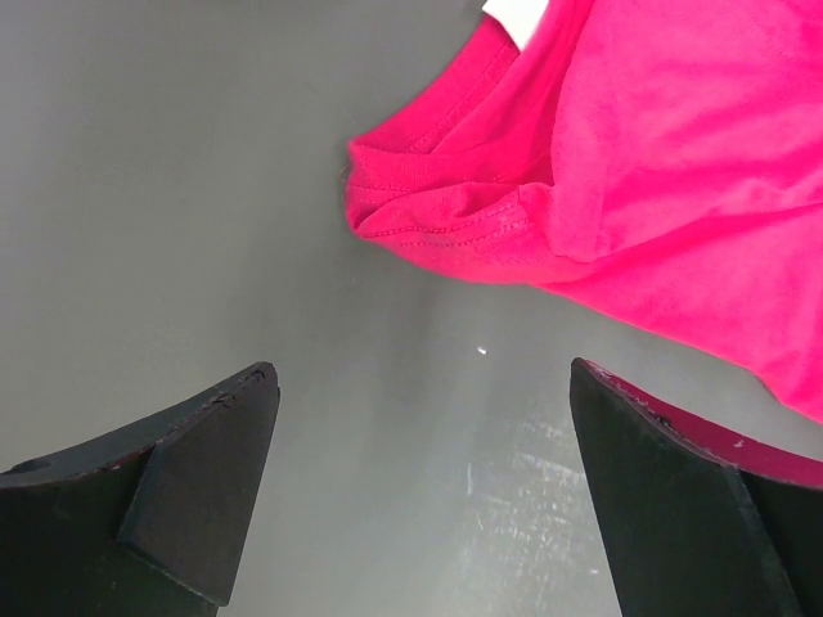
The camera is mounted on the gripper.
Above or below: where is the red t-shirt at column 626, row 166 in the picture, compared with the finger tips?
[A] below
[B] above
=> B
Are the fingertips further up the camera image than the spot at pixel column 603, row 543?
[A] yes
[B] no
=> A
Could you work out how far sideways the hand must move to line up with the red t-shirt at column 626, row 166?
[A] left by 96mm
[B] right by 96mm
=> B
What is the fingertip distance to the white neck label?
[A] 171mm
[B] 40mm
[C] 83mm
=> A
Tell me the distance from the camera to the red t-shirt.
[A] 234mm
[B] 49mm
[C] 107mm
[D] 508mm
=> A
